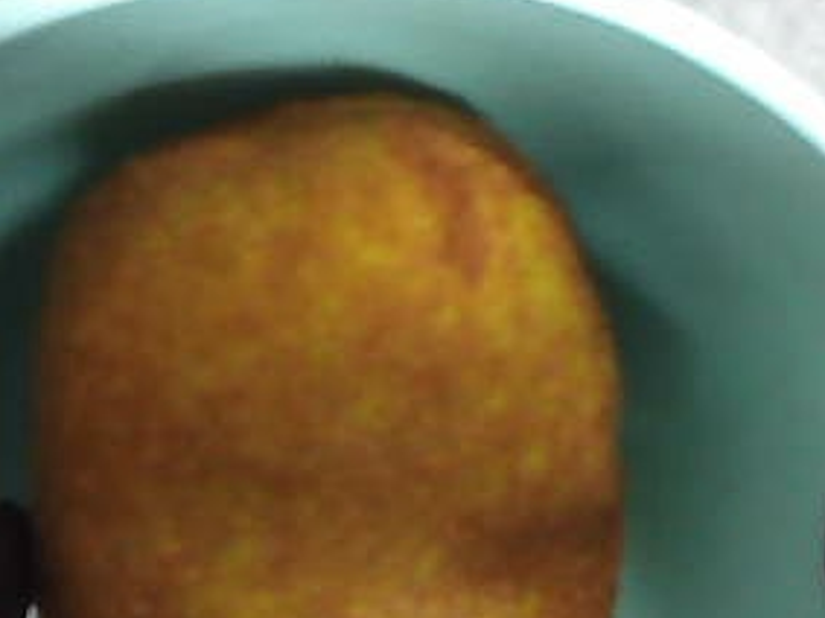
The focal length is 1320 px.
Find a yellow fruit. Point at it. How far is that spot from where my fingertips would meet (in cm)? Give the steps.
Where the fingertips would meet: at (446, 532), depth: about 12.3 cm
Yellow fruit: at (333, 386), depth: about 10.8 cm
Ahead = object depth - fingertip depth = 10.8 - 12.3 = -1.5 cm
Right of the fingertips: about -0.9 cm
Down from the fingertips: about -1.6 cm
Distance = sqrt(ahead^2 + right^2 + down^2) = sqrt((-1.5)^2 + (-0.9)^2 + (-1.6)^2) = 2.4 cm
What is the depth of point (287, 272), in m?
0.108
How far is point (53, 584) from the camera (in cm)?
11.5
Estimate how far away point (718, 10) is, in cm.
15.9
